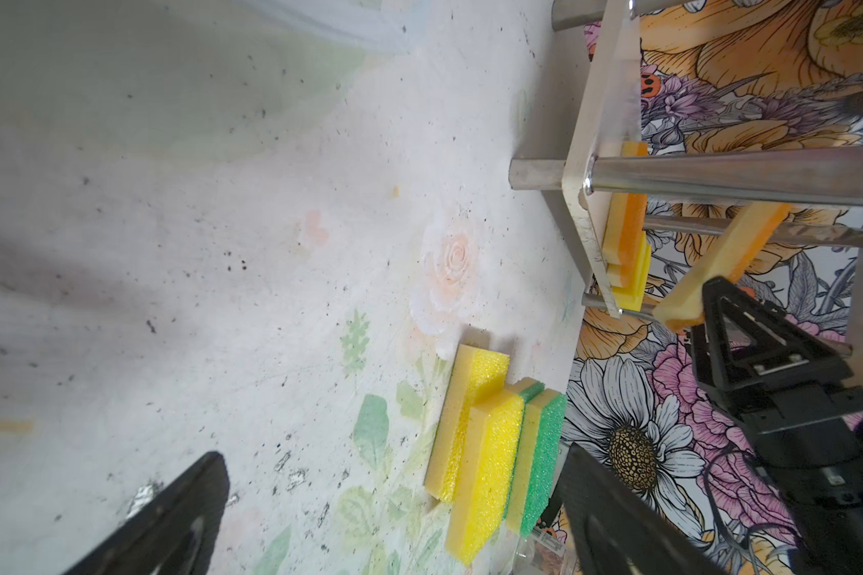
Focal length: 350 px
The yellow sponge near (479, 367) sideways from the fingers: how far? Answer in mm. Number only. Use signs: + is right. 65
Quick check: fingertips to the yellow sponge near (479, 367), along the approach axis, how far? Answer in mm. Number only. 158
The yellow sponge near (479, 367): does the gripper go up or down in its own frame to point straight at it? down
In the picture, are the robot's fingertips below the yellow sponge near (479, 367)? yes
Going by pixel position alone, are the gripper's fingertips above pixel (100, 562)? yes
